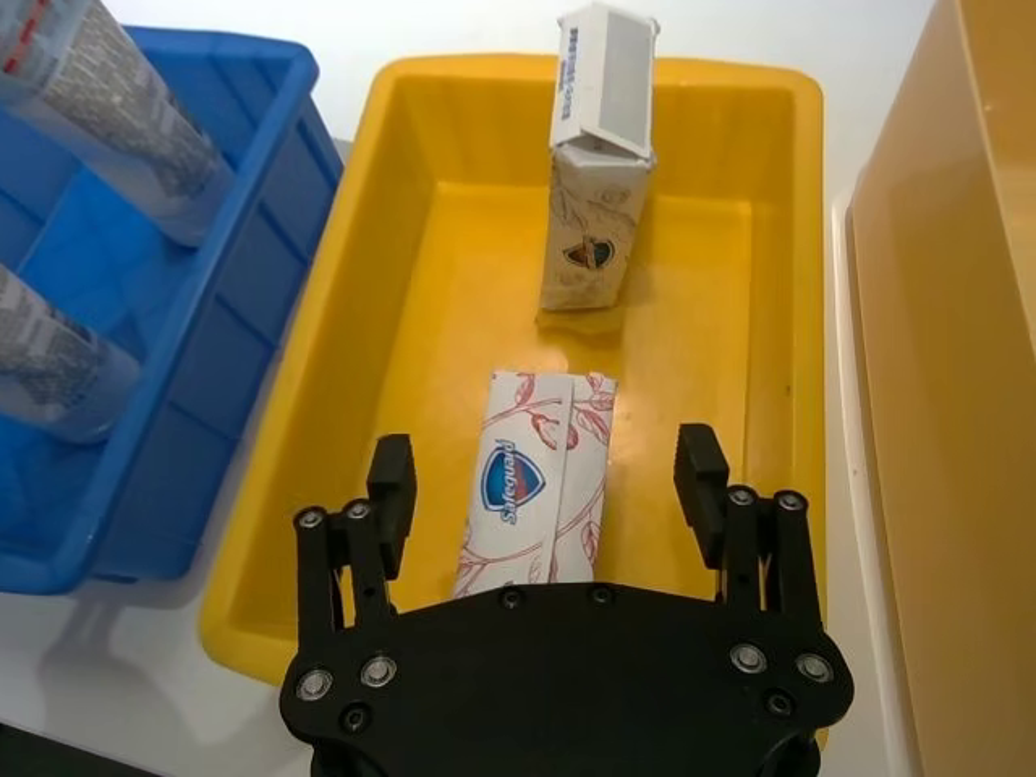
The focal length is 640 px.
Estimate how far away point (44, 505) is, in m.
0.286
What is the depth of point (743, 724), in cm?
9.7
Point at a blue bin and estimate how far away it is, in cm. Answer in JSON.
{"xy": [117, 509], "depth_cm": 21.3}
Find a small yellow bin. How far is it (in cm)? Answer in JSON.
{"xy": [418, 303], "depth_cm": 30.4}
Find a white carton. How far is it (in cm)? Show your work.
Pixel: (602, 154)
Edges: (552, 156), (654, 162)
Size in the image = sqrt((654 - 552)^2 + (162 - 156)^2) = 102 px
Physical size ≈ 3.2 cm
Distance = focal length * physical size / size in the image = 640 * 3.2 / 102 = 20.1 cm
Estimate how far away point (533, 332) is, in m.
0.290
